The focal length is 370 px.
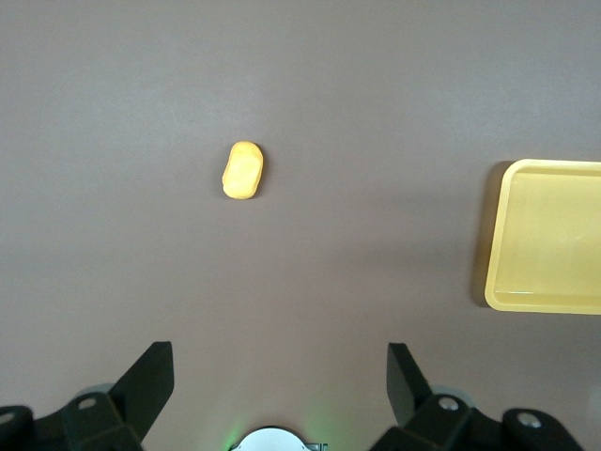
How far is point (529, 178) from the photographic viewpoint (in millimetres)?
602

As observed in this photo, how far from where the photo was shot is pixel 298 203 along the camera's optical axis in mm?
620

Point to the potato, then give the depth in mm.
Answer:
(245, 171), 562 mm

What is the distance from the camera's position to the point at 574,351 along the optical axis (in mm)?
661

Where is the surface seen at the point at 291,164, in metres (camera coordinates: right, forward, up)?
(-0.020, 0.608, 0.108)

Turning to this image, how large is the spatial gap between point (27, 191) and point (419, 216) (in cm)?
67.5

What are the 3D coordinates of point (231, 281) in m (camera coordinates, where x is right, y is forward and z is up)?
(-0.128, 0.649, -0.092)

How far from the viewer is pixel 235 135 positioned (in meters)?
0.602

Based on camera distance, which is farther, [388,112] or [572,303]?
[572,303]

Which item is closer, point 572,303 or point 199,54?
point 199,54

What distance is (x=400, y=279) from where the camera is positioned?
0.642 metres

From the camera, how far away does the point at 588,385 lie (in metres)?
0.673

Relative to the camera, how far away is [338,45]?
0.568 metres

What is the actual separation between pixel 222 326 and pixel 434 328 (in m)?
0.387

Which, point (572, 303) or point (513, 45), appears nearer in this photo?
point (513, 45)

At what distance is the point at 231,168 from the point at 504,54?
463 millimetres

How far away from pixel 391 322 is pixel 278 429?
304mm

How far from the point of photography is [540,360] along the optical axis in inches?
26.21
